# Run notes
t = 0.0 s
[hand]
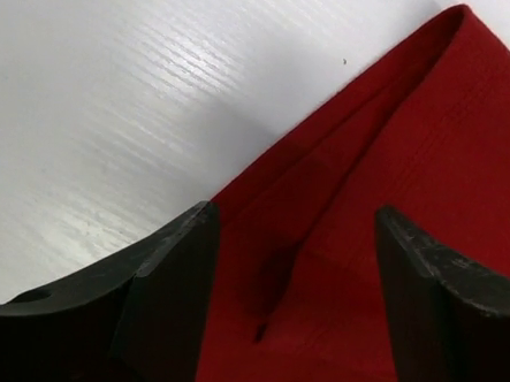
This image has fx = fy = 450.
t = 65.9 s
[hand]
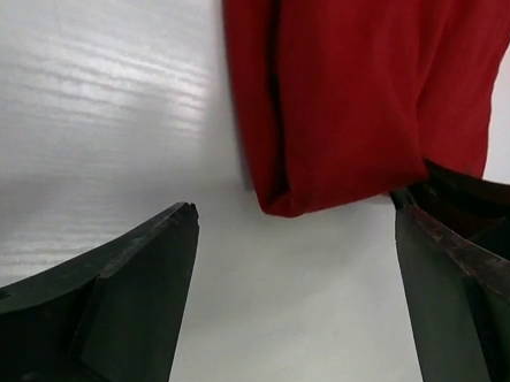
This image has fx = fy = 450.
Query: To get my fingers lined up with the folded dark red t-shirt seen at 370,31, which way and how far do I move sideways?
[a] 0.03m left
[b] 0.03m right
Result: b
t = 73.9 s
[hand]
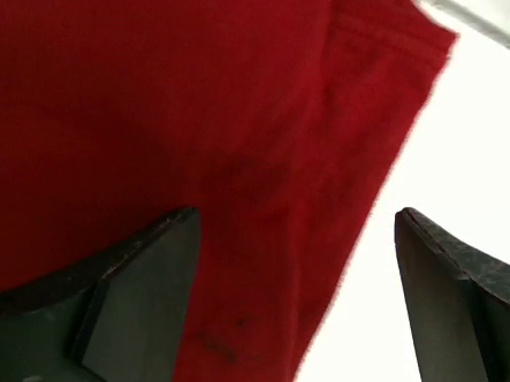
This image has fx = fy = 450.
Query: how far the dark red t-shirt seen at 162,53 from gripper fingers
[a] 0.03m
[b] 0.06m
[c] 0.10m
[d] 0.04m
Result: b
